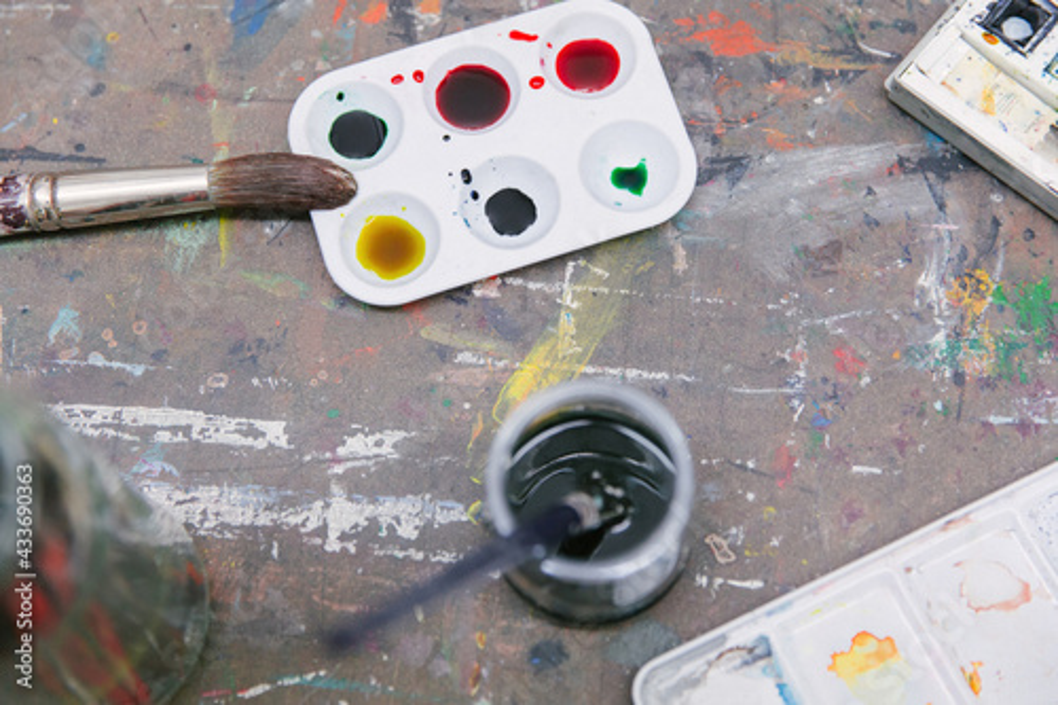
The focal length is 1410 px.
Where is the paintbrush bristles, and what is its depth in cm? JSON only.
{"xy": [280, 183], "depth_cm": 37.8}
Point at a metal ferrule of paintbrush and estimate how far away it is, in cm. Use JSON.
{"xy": [113, 195], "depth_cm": 38.1}
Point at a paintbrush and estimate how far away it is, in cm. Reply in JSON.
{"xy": [485, 562], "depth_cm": 34.5}
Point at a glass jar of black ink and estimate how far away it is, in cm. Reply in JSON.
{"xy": [618, 485], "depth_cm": 35.4}
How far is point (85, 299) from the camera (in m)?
0.387
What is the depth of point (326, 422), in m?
0.378
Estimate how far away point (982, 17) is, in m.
0.391
